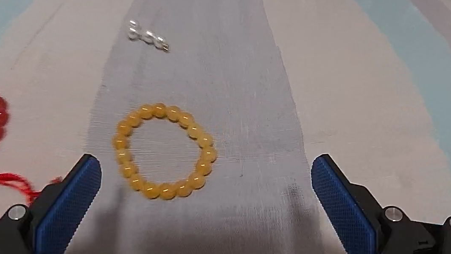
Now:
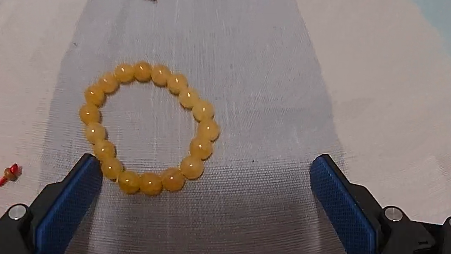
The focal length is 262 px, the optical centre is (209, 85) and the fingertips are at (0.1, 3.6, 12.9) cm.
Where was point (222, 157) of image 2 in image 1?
[219, 174]
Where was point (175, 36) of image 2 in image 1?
[184, 83]
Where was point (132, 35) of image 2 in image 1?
[150, 80]
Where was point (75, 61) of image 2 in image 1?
[105, 100]
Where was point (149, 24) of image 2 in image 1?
[163, 72]
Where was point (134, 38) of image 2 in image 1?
[152, 83]
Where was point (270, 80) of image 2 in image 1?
[255, 118]
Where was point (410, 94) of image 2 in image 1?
[375, 125]
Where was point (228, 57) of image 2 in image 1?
[224, 100]
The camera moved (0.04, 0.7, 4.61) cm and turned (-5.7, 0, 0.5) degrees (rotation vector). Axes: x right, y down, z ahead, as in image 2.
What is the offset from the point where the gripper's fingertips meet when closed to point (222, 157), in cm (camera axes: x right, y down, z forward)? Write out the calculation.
Same point in image 1: (219, 174)
Lens distortion: too large to triangulate
Depth by eye ≈ 11.3 cm
Right of the camera = (x - centre x) * depth / focal length = (222 - 209) * 11.3 / 262 = 0.6 cm
Down from the camera = (y - centre y) * depth / focal length = (157 - 85) * 11.3 / 262 = 3.1 cm
From the fingertips = (right, down, depth) - fingertips = (0.6, 3.1, 11.3) - (0.1, 3.6, 12.9) = (0.5, -0.5, -1.6) cm
Between the fingers? yes
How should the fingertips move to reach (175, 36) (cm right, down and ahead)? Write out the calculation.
Same point in image 1: (184, 83)
Lens distortion: small
With the camera's turn undone = (184, 83) rotated by (5.7, 0, -0.5) degrees = (184, 57)
Parallax in y = 57 - 36 = 21 px
Pixels from centre = 57 - 85 = -28 px
Depth = (focal length * move down - pixels from centre * move ahead) / parallax = (262 * 0.7 - (-28) * 4.61) / 21 = (183.4 - (-129.08)) / 21 = 312.48 / 21 = 14.9 cm
Right of the camera = (x - centre x) * depth / focal length = (175 - 209) * 14.9 / 262 = -1.9 cm
Down from the camera = (y - centre y) * depth / focal length = (36 - 85) * 14.9 / 262 = -2.8 cm
From the fingertips = (right, down, depth) - fingertips = (-1.9, -2.8, 14.9) - (0.1, 3.6, 12.9) = (-2.0, -6.4, 2.0) cm
Between the fingers? no
